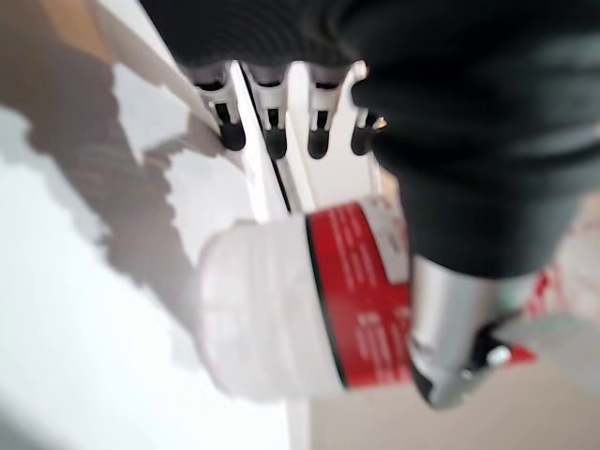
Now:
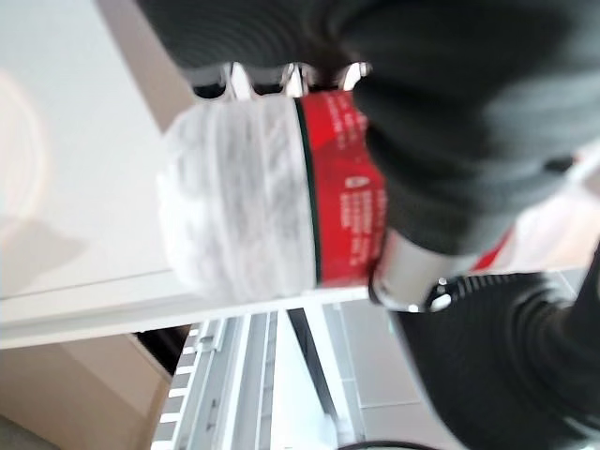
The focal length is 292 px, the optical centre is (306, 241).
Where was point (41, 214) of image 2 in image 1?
out of view
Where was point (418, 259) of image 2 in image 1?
on the gripper
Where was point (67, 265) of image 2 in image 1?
out of view
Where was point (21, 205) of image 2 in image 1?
out of view
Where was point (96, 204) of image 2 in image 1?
out of view
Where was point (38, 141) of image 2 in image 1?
out of view
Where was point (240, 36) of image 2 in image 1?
on the gripper
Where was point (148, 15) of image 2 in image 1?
on the gripper
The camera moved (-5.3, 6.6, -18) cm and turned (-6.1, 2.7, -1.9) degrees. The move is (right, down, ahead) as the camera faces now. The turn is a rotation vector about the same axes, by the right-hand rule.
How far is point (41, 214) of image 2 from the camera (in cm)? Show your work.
In image 1: out of view, so can't triangulate
Estimated depth ≈ 28.4 cm
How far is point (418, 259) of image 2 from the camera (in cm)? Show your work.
In image 1: it moves with the camera, so can't triangulate
Estimated depth ≈ 7.7 cm
